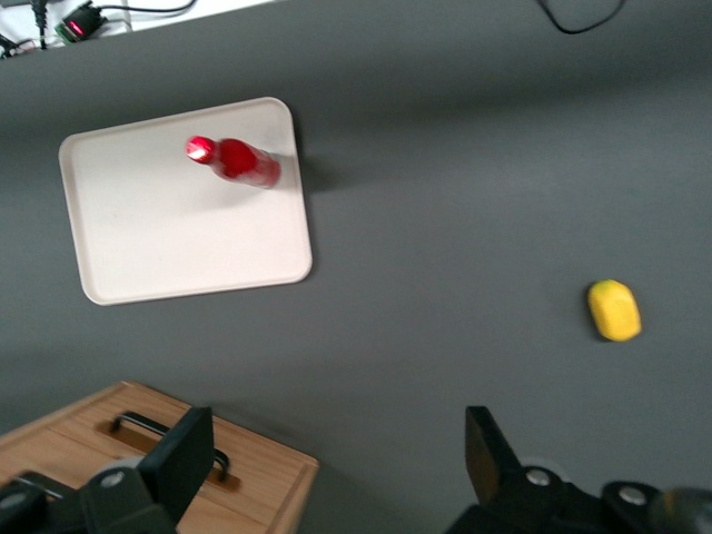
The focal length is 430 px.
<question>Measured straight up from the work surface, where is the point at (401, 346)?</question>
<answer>approx. 0.0 cm</answer>
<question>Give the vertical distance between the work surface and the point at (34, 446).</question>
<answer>approx. 19.5 cm</answer>
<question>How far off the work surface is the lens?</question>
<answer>approx. 60.9 cm</answer>
